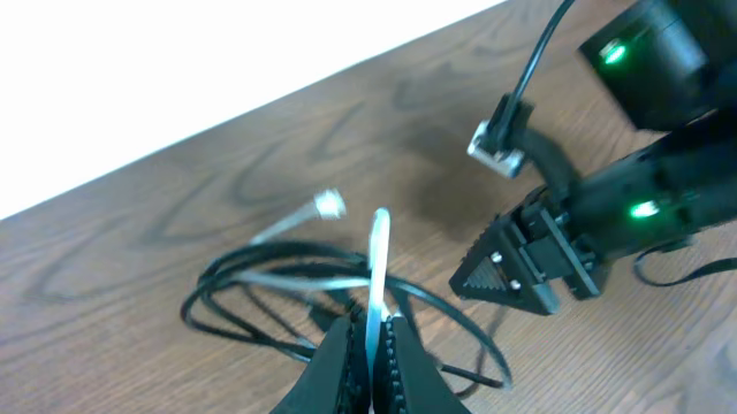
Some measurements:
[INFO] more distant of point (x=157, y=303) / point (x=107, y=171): point (x=107, y=171)
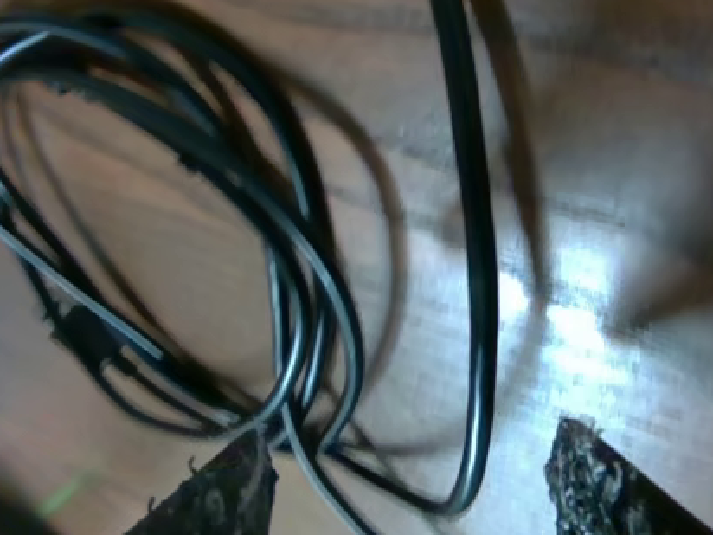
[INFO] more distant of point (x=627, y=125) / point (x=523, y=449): point (x=523, y=449)
